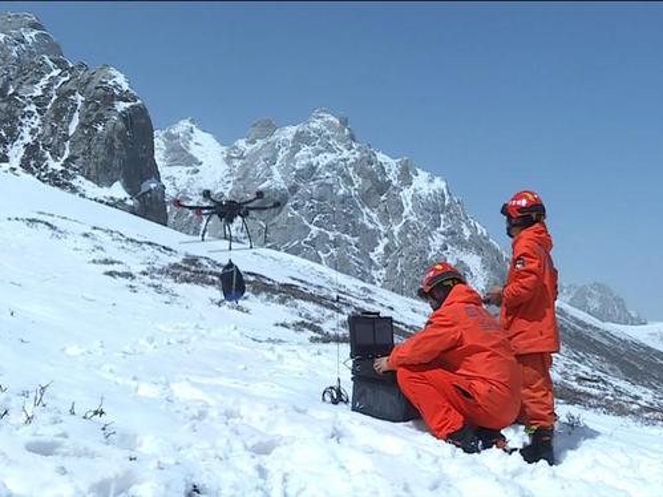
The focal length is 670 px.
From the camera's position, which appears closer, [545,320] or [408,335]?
[545,320]

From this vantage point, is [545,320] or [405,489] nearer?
[405,489]

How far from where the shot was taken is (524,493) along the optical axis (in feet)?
18.2

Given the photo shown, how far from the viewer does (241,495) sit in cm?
484

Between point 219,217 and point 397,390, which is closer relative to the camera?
point 397,390

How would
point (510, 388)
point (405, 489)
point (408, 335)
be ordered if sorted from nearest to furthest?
point (405, 489) < point (510, 388) < point (408, 335)

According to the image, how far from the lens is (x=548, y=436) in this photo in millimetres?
6912

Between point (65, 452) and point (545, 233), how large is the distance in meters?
5.29

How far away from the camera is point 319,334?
18633 millimetres

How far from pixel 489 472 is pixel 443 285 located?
7.09ft

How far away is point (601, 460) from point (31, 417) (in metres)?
5.37

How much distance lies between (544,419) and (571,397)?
8.00m

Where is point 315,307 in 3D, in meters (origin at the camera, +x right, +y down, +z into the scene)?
(-0.64, 2.38, 27.11)

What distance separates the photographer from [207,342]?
1274 cm

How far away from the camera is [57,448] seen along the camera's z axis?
4921 mm

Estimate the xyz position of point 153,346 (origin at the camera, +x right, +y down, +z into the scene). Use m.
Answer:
(-2.94, 1.62, 11.18)

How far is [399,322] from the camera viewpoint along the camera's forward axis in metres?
36.5

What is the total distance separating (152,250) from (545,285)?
29.0m

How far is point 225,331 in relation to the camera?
14658 millimetres

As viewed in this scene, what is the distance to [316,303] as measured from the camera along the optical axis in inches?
1155

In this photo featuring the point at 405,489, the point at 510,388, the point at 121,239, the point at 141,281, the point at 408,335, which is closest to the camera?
the point at 405,489

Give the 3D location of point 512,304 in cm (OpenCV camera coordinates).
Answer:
(200, 63, 743)

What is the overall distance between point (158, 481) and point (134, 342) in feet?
23.0
